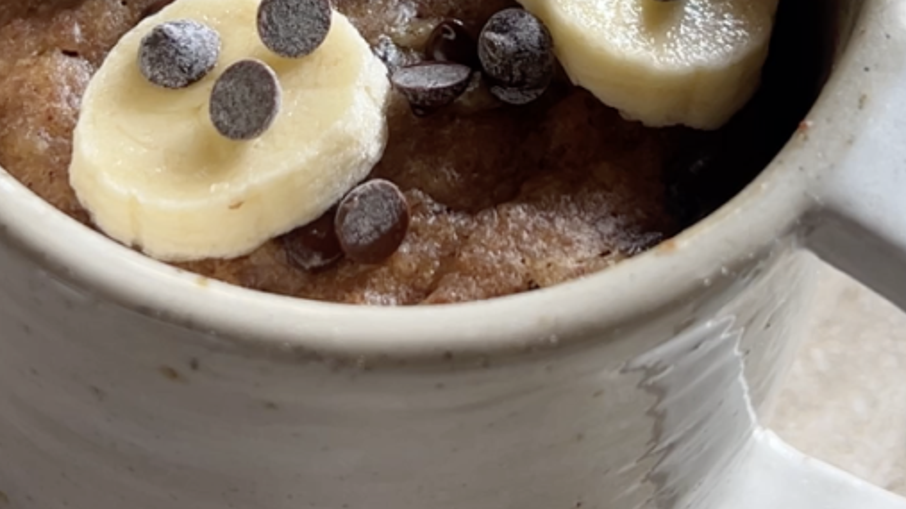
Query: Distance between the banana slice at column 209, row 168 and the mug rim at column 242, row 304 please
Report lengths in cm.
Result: 3.2 cm
